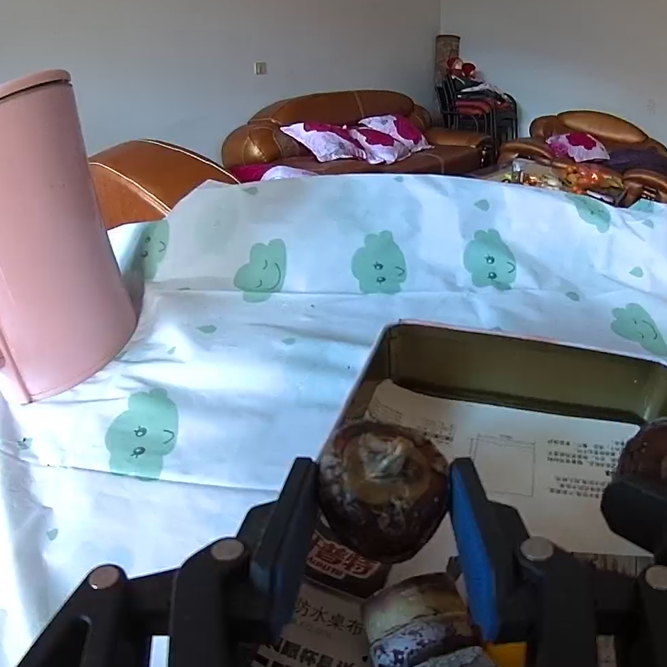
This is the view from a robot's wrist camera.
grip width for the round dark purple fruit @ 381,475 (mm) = 34
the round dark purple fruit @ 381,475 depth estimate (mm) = 105
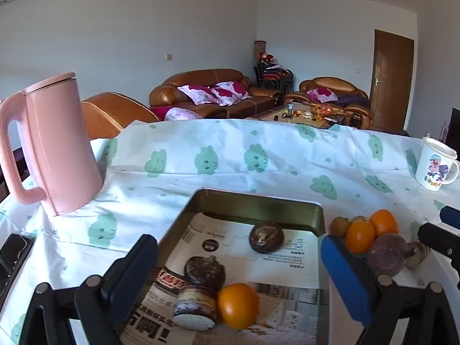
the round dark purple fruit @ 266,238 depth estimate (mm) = 212
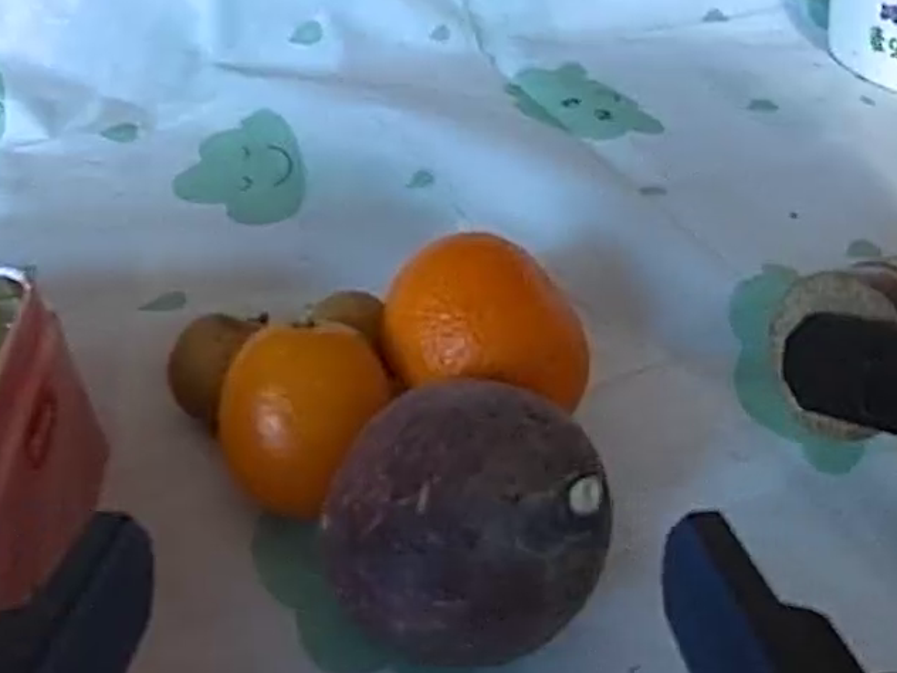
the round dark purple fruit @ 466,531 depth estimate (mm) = 125
